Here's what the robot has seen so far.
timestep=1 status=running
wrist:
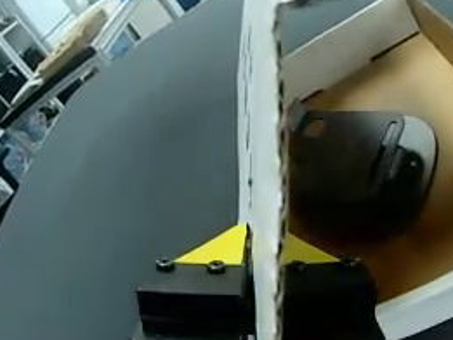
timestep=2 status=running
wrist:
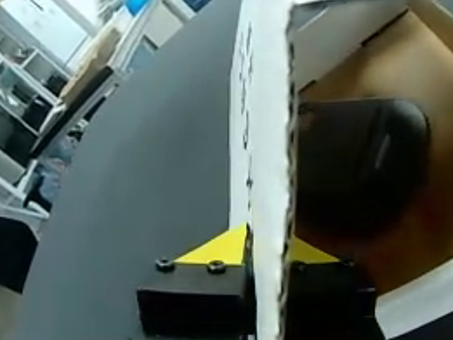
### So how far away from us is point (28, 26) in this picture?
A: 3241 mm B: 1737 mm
A

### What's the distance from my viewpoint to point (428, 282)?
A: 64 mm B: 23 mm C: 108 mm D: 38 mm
C

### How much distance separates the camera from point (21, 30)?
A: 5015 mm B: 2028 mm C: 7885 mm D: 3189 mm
D

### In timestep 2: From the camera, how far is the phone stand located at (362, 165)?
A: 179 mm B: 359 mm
A

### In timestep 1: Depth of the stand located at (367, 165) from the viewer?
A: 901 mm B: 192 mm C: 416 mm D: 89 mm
B

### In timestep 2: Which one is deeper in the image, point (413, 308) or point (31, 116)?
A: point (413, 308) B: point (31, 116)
B

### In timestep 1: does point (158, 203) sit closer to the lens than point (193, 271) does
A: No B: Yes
A

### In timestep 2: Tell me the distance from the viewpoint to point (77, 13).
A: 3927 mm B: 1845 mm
A

